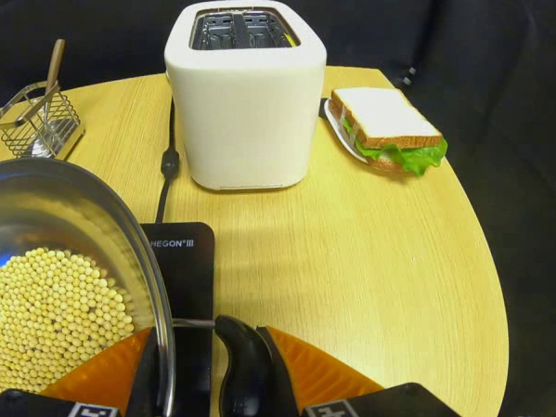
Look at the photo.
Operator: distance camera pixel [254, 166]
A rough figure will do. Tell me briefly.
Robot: Measured from the camera, pixel [254, 166] is 0.27 m away.
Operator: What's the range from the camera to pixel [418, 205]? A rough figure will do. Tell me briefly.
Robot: Pixel [418, 205] appears at a camera distance of 0.30 m.
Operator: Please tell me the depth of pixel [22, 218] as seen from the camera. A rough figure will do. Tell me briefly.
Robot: Seen from the camera, pixel [22, 218] lies at a depth of 0.16 m.
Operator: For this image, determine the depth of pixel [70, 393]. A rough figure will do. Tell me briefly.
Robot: The camera sees pixel [70, 393] at a depth of 0.06 m.
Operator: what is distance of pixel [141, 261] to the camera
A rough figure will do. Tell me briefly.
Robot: Measured from the camera, pixel [141, 261] is 0.12 m away.
